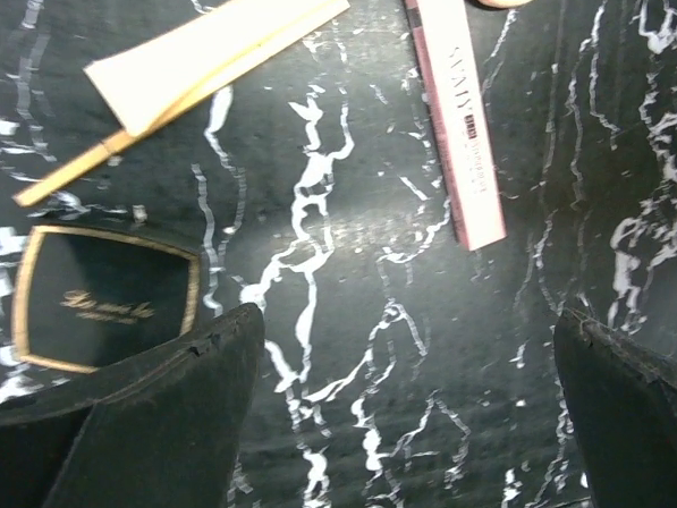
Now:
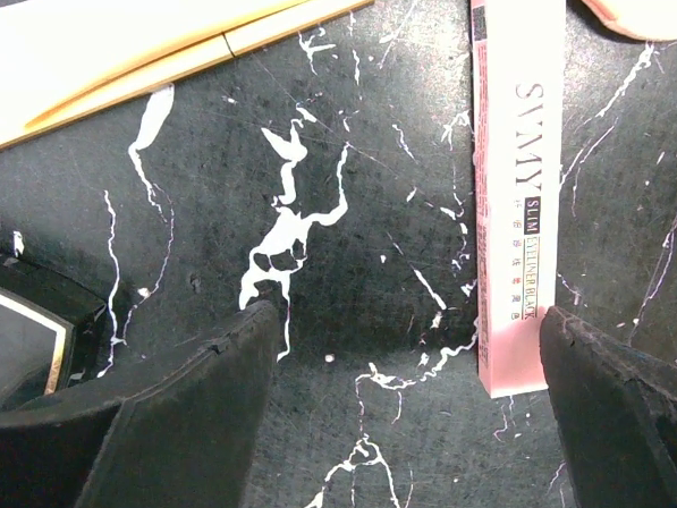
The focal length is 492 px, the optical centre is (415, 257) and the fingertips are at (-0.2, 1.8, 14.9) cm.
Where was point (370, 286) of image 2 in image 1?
[376, 194]
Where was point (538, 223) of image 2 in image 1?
[474, 131]
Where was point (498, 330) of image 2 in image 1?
[466, 205]
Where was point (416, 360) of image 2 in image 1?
[413, 238]
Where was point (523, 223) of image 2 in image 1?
[466, 133]
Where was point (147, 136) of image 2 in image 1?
[218, 122]
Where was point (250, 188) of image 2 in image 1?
[288, 144]
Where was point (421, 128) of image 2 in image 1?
[388, 84]
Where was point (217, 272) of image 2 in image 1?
[276, 206]
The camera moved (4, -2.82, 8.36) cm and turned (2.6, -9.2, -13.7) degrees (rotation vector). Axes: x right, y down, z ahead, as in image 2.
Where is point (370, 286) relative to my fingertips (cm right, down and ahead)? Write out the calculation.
In image 1: (376, 194)
Lens distortion: small
Without the rotation = (376, 194) rotated by (-2.6, 9.2, 13.7) degrees = (468, 218)
Parallax in x = 468 - 370 = 98 px
Pixels from centre = 468 - 415 = 53 px
Depth = (focal length * move right - pixels from centre * move ahead) / parallax = (492 * 4 - 53 * 8.36) / 98 = (1968 - 443.08) / 98 = 1524.92 / 98 = 15.6 cm
Right of the camera = (x - centre x) * depth / focal length = (370 - 415) * 15.6 / 492 = -1.4 cm
Down from the camera = (y - centre y) * depth / focal length = (286 - 257) * 15.6 / 492 = 0.9 cm
From the fingertips = (right, down, depth) - fingertips = (-1.4, 0.9, 15.6) - (-0.2, 1.8, 14.9) = (-1.2, -0.9, 0.7) cm
Between the fingers? maybe
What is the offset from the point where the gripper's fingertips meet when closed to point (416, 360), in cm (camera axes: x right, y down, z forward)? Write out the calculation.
In image 1: (413, 238)
Lens distortion: small
Without the rotation = (413, 238) rotated by (-2.6, 9.2, 13.7) degrees = (494, 270)
Parallax in y = 270 - 360 = -90 px
Pixels from centre = 270 - 257 = 13 px
Depth = (focal length * move down - pixels from centre * move ahead) / parallax = (492 * (-2.82) - 13 * 8.36) / (-90) = (-1387.44 - 108.68) / (-90) = -1496.12 / (-90) = 16.6 cm
Right of the camera = (x - centre x) * depth / focal length = (416 - 415) * 16.6 / 492 = 0.0 cm
Down from the camera = (y - centre y) * depth / focal length = (360 - 257) * 16.6 / 492 = 3.5 cm
From the fingertips = (right, down, depth) - fingertips = (0.0, 3.5, 16.6) - (-0.2, 1.8, 14.9) = (0.2, 1.7, 1.7) cm
Between the fingers? no
